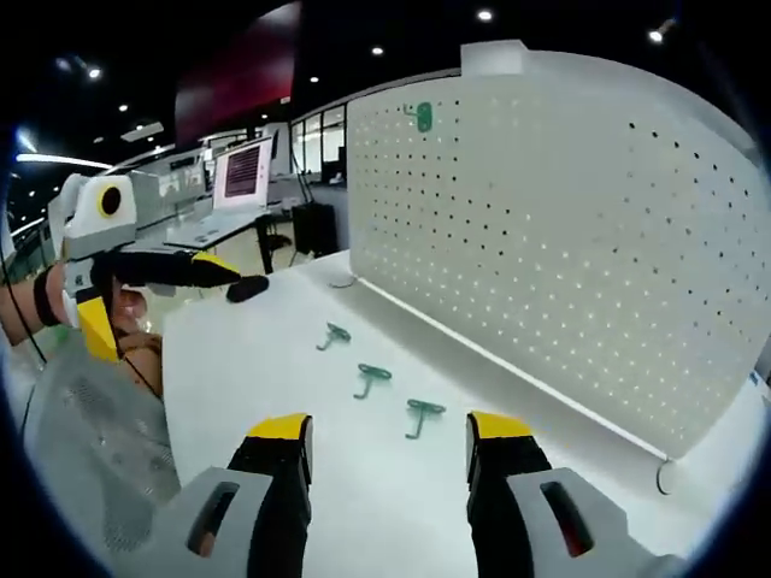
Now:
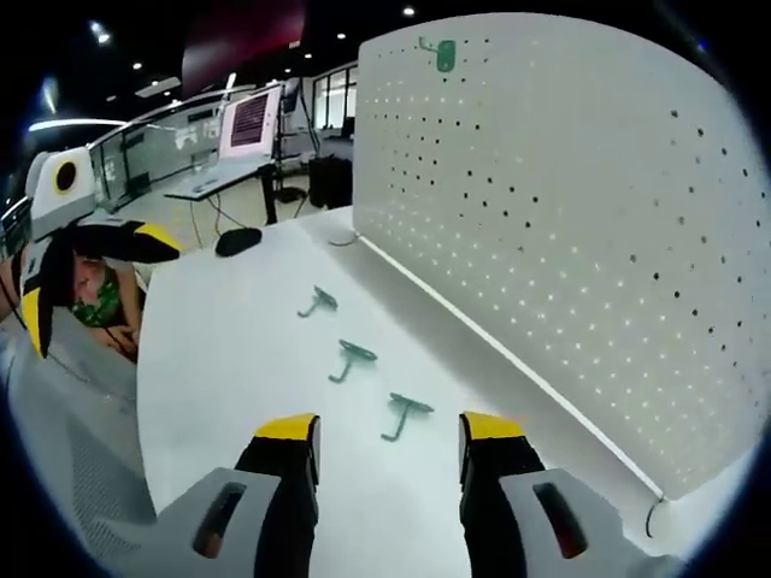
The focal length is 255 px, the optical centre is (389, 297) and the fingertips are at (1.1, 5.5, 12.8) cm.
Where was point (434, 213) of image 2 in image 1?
[424, 253]
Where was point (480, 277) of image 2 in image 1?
[468, 302]
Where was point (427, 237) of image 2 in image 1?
[419, 274]
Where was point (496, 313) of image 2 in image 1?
[486, 329]
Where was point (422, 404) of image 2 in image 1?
[435, 406]
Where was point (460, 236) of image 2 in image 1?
[447, 270]
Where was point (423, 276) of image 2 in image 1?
[420, 307]
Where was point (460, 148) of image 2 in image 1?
[442, 196]
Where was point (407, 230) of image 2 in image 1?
[402, 270]
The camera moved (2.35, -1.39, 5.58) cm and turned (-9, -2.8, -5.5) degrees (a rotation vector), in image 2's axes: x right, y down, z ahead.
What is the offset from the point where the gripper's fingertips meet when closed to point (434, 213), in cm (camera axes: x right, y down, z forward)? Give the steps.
Same point in image 1: (424, 253)
Lens distortion: too large to triangulate
Depth ≈ 29.8 cm
Right of the camera ≈ 5.5 cm
Down from the camera ≈ -10.4 cm
Offset = (right, down, depth) - fingertips = (5.5, -10.4, 29.8) - (1.1, 5.5, 12.8) = (4.4, -15.9, 17.0) cm
Would closing now pinch that exact spot? no
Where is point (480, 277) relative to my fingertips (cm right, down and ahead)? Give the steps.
Same point in image 1: (468, 302)
Lens distortion: small
Without the rotation = (468, 302) rotated by (9, 2.8, 5.5) degrees = (484, 270)
Shift in y = 270 - 277 = -7 px, too small to triangulate
Depth ≈ 27.6 cm
Right of the camera ≈ 10.3 cm
Down from the camera ≈ -2.3 cm
Offset = (right, down, depth) - fingertips = (10.3, -2.3, 27.6) - (1.1, 5.5, 12.8) = (9.2, -7.8, 14.8) cm
Would closing now pinch that exact spot? no
